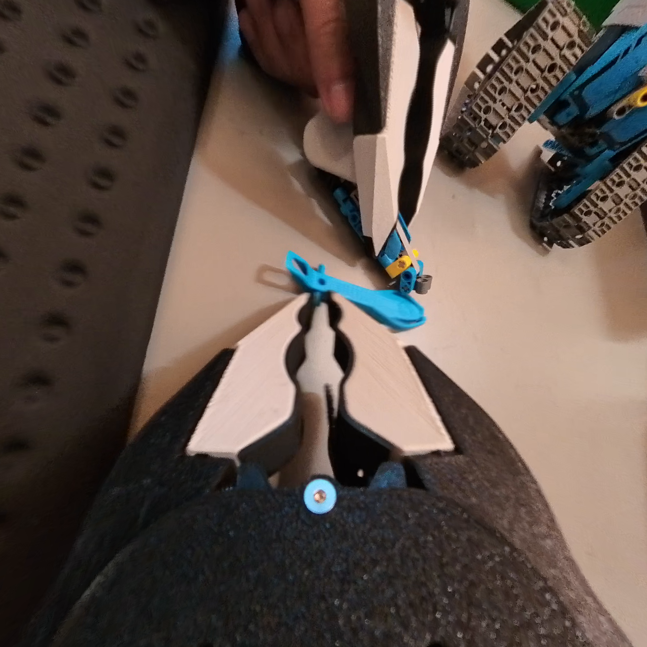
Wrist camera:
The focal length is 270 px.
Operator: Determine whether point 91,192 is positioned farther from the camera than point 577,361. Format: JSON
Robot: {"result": false}
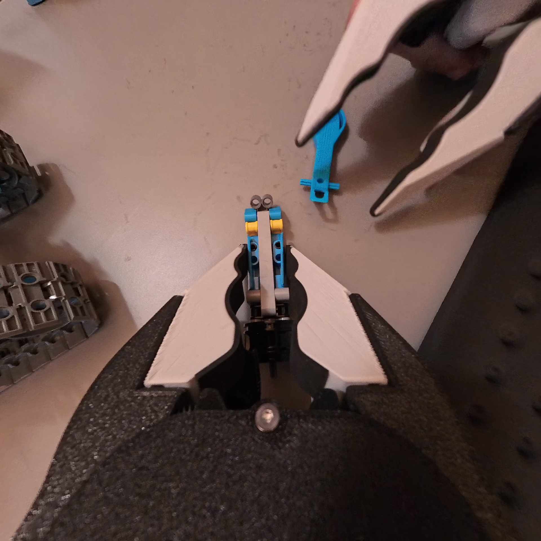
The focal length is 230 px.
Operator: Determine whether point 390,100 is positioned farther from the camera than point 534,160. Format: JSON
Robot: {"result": true}
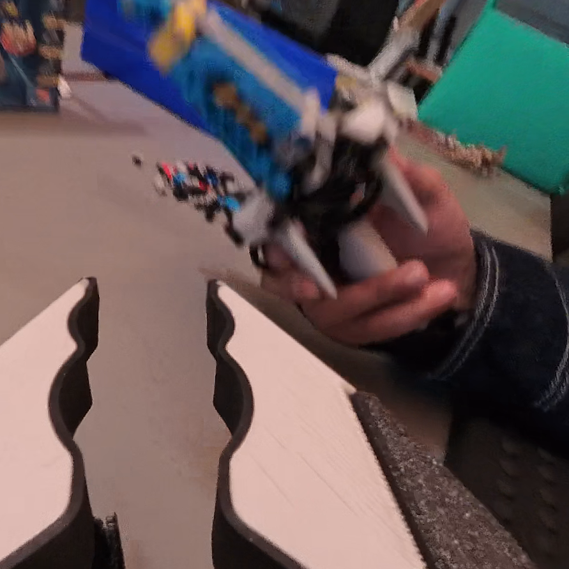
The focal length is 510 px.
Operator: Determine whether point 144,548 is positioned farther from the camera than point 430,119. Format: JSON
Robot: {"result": false}
